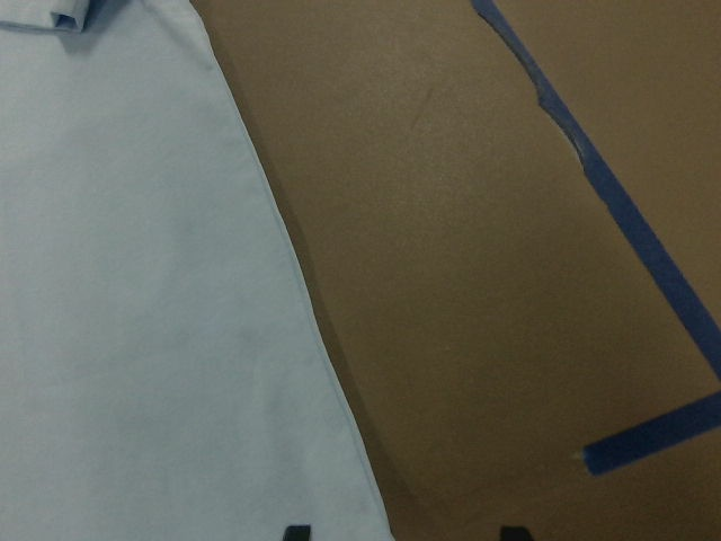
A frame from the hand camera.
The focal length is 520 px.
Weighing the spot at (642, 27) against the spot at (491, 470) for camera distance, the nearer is the spot at (491, 470).
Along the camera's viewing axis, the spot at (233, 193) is 0.26 m out.
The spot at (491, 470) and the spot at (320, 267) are 0.11 m apart.
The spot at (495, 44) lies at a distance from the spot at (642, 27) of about 0.07 m.
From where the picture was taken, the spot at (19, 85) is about 0.33 m away.
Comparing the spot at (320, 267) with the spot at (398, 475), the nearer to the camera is the spot at (398, 475).
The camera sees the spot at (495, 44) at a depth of 0.25 m.
